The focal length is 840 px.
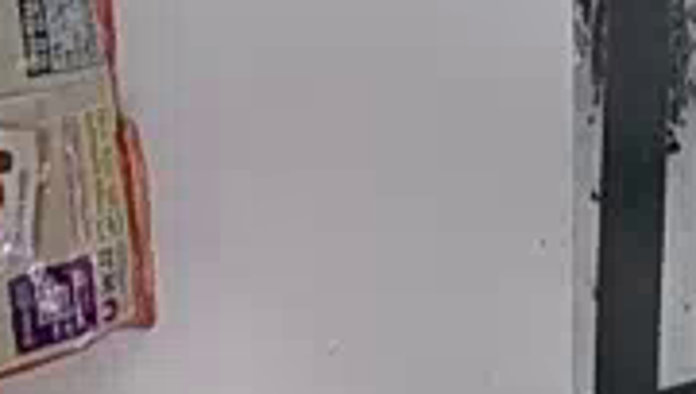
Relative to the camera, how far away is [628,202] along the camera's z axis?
2.192 meters

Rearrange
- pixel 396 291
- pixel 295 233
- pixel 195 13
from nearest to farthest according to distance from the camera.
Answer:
1. pixel 195 13
2. pixel 295 233
3. pixel 396 291

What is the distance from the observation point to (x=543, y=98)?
53.2 centimetres

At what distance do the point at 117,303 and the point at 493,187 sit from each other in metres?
0.271

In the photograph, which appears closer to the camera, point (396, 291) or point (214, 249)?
point (214, 249)

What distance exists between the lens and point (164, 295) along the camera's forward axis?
33.9 centimetres

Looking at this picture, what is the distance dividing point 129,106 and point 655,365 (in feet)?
7.336

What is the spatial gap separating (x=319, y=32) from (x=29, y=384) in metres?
0.206

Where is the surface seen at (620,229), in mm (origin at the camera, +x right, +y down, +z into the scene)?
(651, 78, 2175)

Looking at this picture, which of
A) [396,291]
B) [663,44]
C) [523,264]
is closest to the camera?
[396,291]

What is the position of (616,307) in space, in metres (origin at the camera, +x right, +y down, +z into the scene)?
(0.639, 0.266, 2.168)

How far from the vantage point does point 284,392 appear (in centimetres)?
39.0

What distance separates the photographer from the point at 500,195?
503 mm

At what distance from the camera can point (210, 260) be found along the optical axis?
0.356 metres

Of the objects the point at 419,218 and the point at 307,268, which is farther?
the point at 419,218

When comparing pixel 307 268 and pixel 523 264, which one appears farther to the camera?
pixel 523 264

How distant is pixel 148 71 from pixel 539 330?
31.1 cm

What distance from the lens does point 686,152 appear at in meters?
2.409

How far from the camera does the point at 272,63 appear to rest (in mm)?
378

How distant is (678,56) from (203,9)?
2.236 meters

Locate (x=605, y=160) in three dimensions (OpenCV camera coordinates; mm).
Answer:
(597, -89, 2104)

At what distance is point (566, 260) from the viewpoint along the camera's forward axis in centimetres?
55.3

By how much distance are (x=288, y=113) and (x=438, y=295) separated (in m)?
0.143
